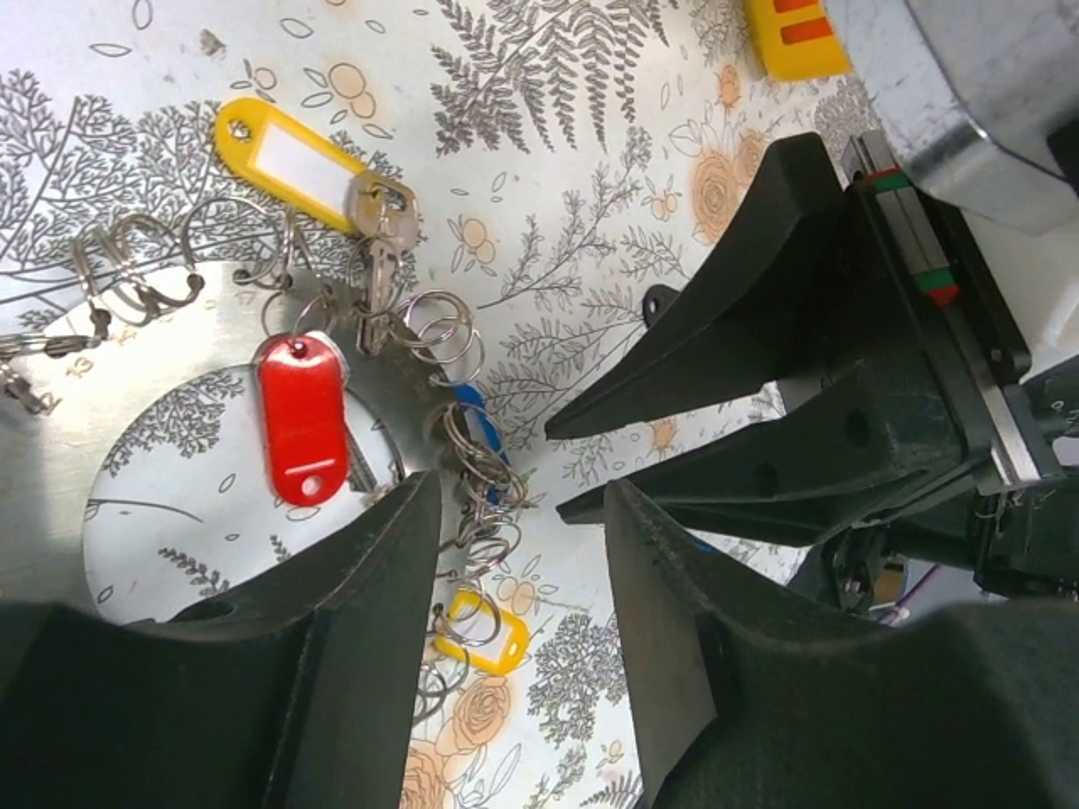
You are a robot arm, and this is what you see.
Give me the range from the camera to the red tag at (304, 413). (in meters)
0.181 m

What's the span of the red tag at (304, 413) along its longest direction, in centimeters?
4.9 cm

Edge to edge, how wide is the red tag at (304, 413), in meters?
0.022 m

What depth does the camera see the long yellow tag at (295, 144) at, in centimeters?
18.0 cm

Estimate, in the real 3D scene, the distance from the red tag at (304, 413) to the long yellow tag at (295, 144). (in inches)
2.9 in

